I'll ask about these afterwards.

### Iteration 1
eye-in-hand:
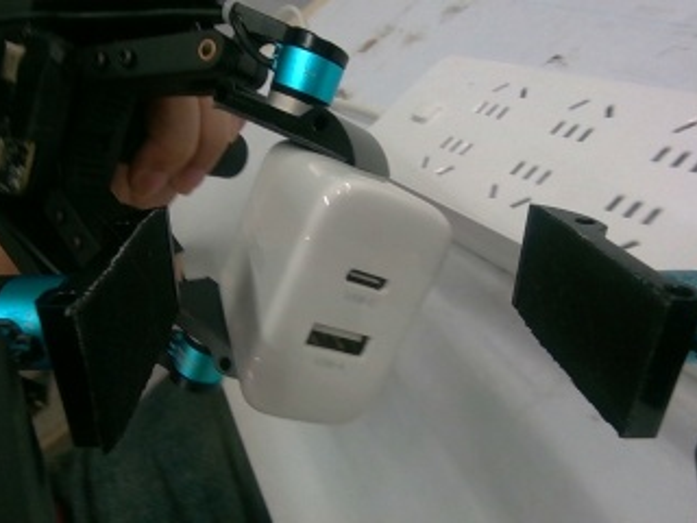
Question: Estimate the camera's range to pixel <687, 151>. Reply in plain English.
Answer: The picture puts pixel <687, 151> at a depth of 0.174 metres.


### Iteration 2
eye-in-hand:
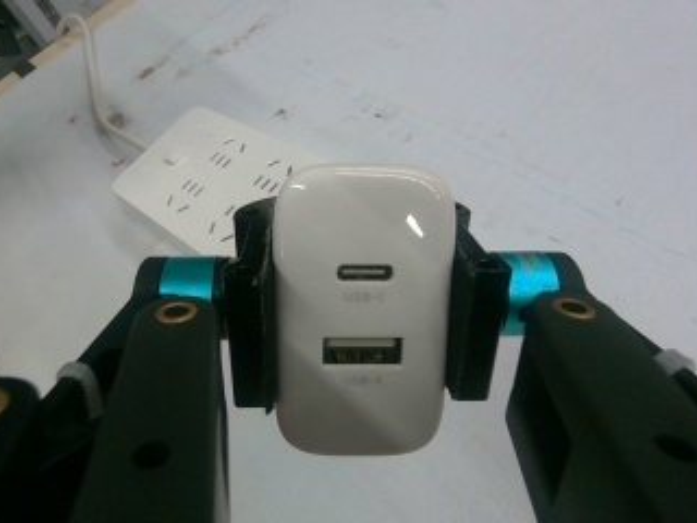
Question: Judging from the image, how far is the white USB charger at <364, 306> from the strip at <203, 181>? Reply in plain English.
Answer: The distance of the white USB charger at <364, 306> from the strip at <203, 181> is about 0.222 metres.

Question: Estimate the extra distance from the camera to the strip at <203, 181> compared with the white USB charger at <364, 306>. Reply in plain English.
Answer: The camera's distance to the strip at <203, 181> is greater than its distance to the white USB charger at <364, 306> by 0.193 metres.

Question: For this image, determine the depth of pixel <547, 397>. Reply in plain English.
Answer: Along the camera's viewing axis, pixel <547, 397> is 0.073 metres out.

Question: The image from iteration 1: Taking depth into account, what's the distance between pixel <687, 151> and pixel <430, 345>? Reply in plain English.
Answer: From pixel <687, 151> to pixel <430, 345> it is 0.116 metres.


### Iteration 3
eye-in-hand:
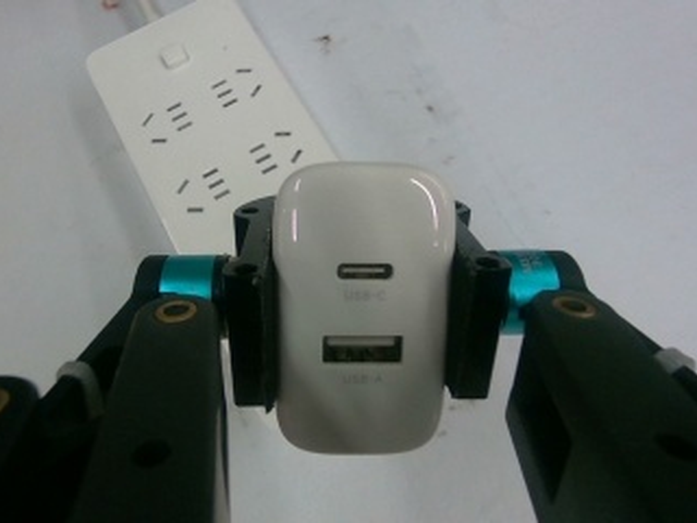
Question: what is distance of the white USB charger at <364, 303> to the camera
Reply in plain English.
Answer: Measured from the camera, the white USB charger at <364, 303> is 0.093 metres away.

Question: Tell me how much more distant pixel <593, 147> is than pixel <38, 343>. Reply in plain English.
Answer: With pixel <38, 343> set to zero depth, pixel <593, 147> sits at 0.038 metres.

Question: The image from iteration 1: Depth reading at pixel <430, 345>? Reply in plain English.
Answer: Pixel <430, 345> sits 0.208 metres from the camera.

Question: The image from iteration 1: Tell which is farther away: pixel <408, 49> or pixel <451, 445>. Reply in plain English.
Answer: In terms of distance to the camera, between pixel <408, 49> and pixel <451, 445> the larger belongs to pixel <408, 49>.

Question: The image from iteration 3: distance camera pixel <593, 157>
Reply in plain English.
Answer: From where the picture was taken, pixel <593, 157> is about 0.260 metres away.

